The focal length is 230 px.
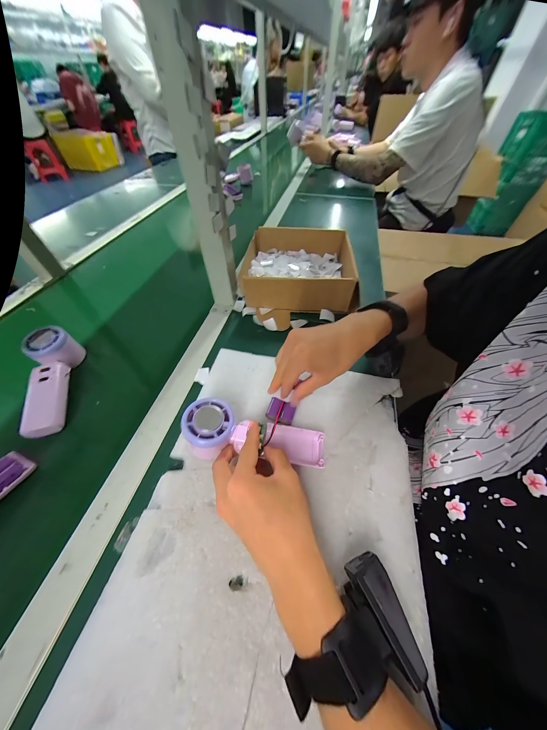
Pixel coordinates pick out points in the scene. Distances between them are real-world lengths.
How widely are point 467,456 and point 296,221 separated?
3.214 feet

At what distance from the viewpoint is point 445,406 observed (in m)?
0.24

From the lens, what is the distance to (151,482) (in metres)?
0.28

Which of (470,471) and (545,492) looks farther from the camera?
(470,471)

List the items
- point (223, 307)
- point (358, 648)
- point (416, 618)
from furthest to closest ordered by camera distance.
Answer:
1. point (223, 307)
2. point (416, 618)
3. point (358, 648)

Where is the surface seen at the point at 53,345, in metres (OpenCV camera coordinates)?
(-0.330, -0.029, 0.346)

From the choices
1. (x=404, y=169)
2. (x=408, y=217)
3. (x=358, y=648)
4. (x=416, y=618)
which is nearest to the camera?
(x=358, y=648)

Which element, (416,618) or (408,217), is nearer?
(416,618)

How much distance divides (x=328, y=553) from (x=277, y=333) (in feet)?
1.02

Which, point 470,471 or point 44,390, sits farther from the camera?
point 44,390

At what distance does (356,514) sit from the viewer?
0.24m

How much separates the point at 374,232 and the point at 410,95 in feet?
4.18

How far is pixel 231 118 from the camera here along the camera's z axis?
1623 mm

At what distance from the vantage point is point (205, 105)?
0.27 m

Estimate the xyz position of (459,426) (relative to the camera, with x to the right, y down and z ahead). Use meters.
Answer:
(0.179, 0.059, 0.222)

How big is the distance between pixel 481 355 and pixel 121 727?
0.41m

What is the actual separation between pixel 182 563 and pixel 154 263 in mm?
753

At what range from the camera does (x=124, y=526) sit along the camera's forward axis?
0.809 feet

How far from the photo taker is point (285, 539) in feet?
0.60

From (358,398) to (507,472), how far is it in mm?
164

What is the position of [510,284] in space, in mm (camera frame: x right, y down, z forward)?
(233, -79, 226)

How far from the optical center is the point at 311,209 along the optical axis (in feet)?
2.88

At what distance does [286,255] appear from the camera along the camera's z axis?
1.765 feet
